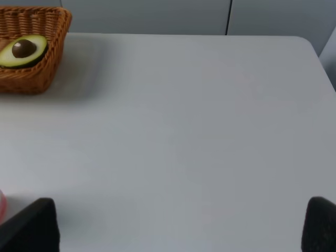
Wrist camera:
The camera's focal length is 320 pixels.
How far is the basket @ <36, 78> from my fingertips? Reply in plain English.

From the end effector fingertips to the basket @ <36, 78> it is 16.9 inches.

